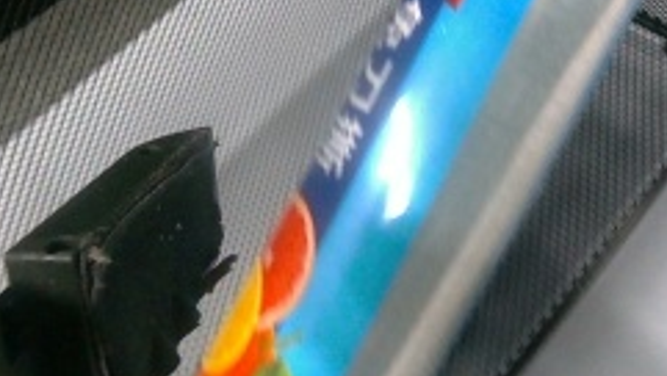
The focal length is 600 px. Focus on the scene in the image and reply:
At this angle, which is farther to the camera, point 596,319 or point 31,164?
point 31,164

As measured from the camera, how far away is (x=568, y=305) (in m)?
0.17

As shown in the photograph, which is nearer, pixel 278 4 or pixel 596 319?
pixel 596 319

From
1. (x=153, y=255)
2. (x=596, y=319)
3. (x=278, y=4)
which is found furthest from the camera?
(x=278, y=4)

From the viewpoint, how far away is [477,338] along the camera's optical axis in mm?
222

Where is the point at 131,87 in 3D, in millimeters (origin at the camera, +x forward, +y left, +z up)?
(316, 102, 52)

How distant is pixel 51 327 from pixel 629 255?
205 mm

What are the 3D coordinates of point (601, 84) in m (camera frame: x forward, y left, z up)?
(0.245, -0.116, 0.044)

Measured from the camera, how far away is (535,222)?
0.761 ft

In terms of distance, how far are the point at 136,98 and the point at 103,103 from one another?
18mm

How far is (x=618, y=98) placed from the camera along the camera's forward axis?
0.24m

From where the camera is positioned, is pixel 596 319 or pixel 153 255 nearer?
pixel 153 255

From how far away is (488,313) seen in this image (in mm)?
225

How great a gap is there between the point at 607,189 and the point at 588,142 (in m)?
0.02

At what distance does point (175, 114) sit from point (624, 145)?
0.21 metres

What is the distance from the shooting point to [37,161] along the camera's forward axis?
1.040 feet

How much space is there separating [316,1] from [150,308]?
0.842ft

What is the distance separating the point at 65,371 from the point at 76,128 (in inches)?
10.79

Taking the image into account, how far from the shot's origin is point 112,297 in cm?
6.8

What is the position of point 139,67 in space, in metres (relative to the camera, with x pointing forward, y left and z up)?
(0.317, 0.098, 0.062)

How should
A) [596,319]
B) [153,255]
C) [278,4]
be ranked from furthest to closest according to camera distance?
1. [278,4]
2. [596,319]
3. [153,255]

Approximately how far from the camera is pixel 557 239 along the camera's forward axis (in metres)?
0.23

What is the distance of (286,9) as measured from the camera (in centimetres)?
31.0
